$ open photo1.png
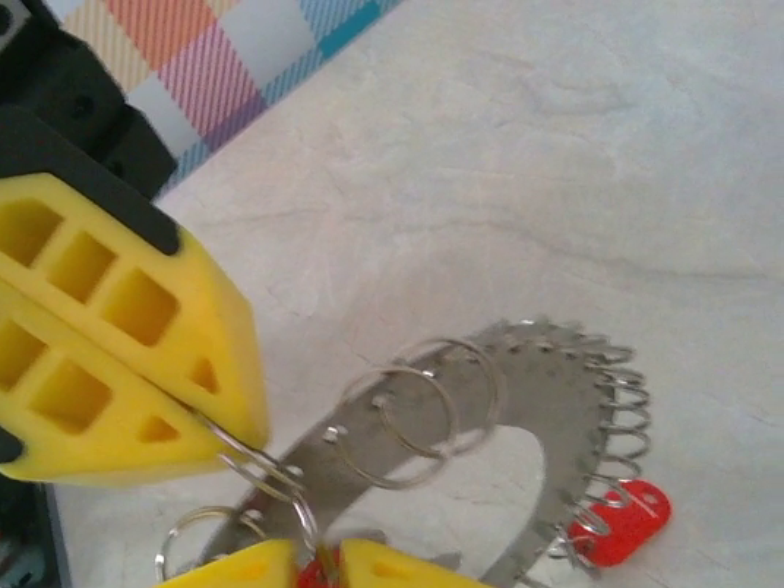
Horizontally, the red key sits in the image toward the right.
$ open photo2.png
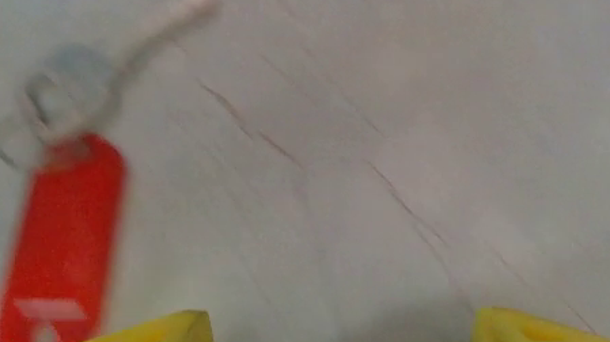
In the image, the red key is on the left.
